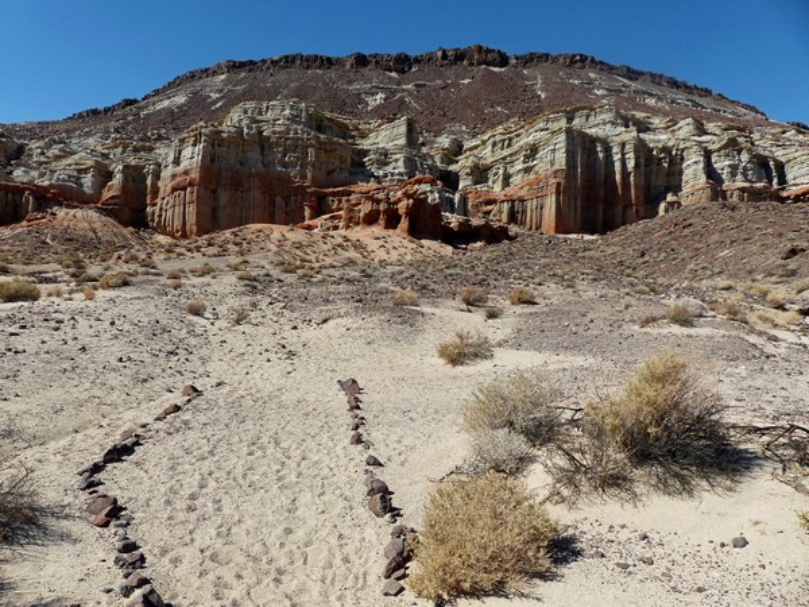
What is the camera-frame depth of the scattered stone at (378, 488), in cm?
584.2
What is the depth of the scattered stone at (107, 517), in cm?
513.3
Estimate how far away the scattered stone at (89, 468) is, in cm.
612.1
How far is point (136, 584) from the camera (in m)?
4.131
